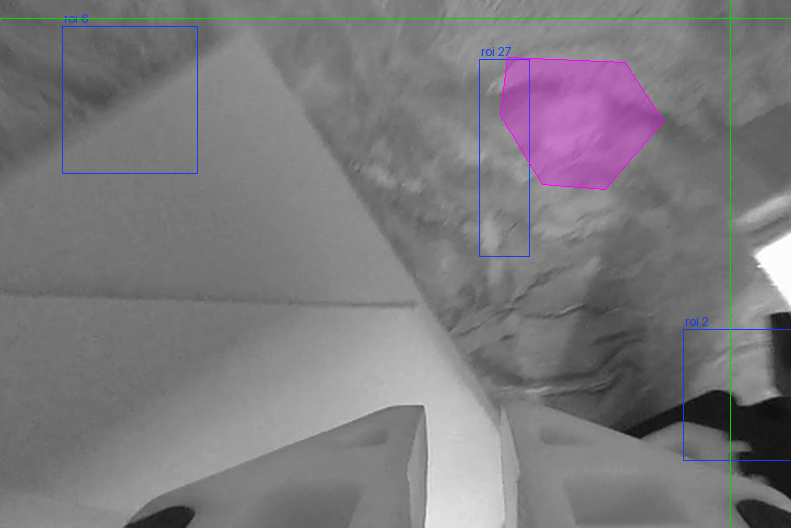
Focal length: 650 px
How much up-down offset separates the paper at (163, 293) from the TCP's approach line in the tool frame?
In tool coordinates, the vertical delta from the gripper's pointing axis to the paper at (163, 293) is 10 mm up.
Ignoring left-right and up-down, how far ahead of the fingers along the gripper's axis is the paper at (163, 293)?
Along the tool axis, the paper at (163, 293) sits beyond the tool tip by 21 mm.
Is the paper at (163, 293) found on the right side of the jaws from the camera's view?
No
